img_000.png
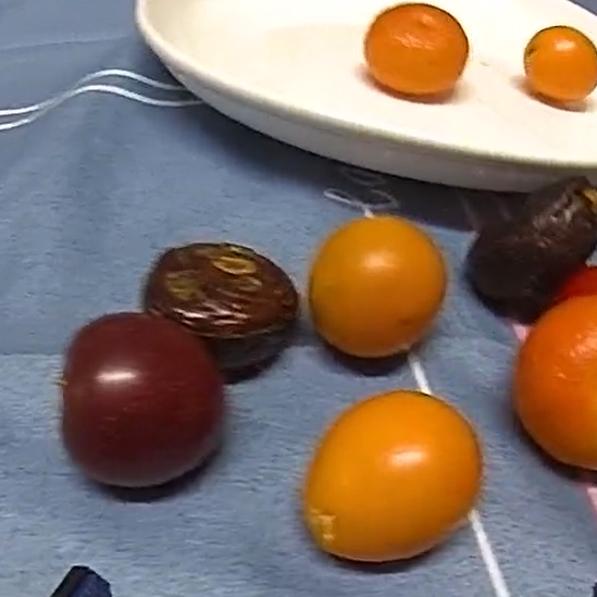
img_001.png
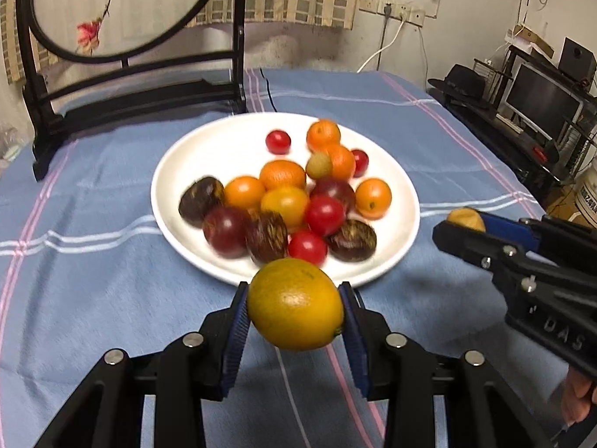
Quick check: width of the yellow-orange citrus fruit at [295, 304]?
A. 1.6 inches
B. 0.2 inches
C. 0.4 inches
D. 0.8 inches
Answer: A
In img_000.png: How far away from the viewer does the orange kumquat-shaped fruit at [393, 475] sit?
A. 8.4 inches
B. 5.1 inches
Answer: B
